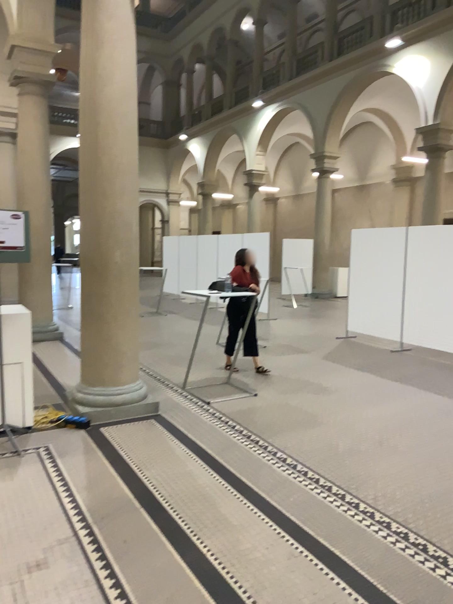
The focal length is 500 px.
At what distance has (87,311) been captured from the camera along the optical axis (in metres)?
4.57

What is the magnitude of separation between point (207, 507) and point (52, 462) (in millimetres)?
1267

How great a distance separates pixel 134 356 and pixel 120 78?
2467 mm

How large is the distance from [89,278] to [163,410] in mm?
1401

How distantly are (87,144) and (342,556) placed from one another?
3.72m

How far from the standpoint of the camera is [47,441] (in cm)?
397

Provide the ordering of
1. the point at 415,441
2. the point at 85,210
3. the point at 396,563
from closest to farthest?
the point at 396,563 < the point at 415,441 < the point at 85,210

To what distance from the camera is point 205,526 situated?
281 cm

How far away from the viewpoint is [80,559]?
249 centimetres

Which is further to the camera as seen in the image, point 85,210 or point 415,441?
point 85,210

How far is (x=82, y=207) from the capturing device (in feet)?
14.6

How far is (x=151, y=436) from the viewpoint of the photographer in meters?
4.09

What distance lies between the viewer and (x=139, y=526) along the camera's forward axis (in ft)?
9.18

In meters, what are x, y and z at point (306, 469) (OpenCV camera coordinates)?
(0.58, 1.23, 3.57)

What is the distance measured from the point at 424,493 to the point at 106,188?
3.42m

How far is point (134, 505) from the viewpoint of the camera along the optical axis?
302 cm

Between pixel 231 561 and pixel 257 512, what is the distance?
510 millimetres

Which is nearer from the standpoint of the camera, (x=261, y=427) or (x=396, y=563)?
(x=396, y=563)

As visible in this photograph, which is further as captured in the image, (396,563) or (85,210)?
(85,210)

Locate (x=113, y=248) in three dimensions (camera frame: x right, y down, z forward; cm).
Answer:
(-100, -42, 448)

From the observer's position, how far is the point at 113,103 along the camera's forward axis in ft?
14.3

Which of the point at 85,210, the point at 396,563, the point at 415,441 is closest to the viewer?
the point at 396,563

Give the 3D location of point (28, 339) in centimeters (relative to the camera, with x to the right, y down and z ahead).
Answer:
(-162, 37, 415)
